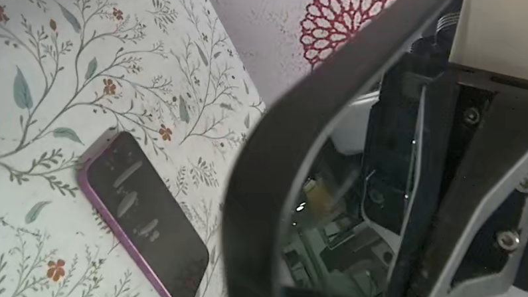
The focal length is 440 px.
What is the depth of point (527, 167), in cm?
13.4
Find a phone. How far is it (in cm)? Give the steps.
Location: (120, 180)
Edges: (94, 146), (199, 285)
Span in pixels = √((199 - 94)² + (285 - 146)²) = 174 px
True span ≈ 14.9 cm
Depth = focal length · true span / span in pixels = 440 · 14.9 / 174 = 37.7 cm
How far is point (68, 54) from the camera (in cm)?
38.5
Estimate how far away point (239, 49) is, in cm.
76.2
